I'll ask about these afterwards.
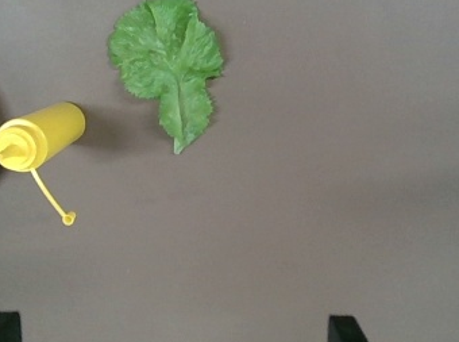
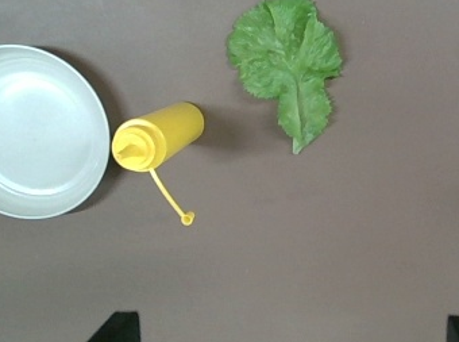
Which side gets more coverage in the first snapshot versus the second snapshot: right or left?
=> Right
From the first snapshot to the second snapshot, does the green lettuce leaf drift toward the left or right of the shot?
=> Right
